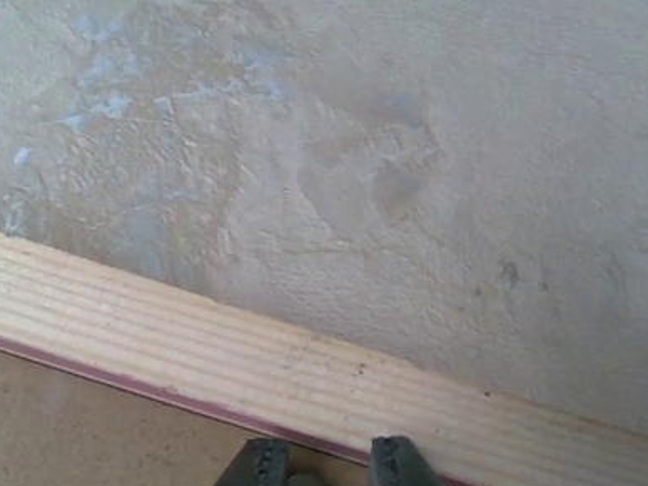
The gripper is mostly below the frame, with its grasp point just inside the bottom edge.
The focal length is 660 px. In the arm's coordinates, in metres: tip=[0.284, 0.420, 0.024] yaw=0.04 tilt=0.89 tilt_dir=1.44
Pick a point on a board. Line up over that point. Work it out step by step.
Board: at (35, 303)
Where the gripper would land: (311, 484)
Gap right in the picture ~ -0.047 m
Gap up in the picture ~ 0.027 m
Picture right, in the arm's axes = (cos(yaw), sin(yaw)) = (cos(0.04), sin(0.04)) = (0.999, 0.040)
Picture up, in the arm's axes = (-sin(yaw), cos(yaw)) = (-0.040, 0.999)
Move = gap right * picture right + gap up * picture up = -0.047 * (0.999, 0.040) + 0.027 * (-0.040, 0.999) = (-0.048, 0.025) m
Target = tip + move = (0.284, 0.420) + (-0.048, 0.025) = (0.236, 0.445) m
Length of the move = sqrt((-0.048)**2 + 0.025**2) = 0.054 m
Lined up before moving (within 0.02 m)? 0.054 >= 0.02, so no
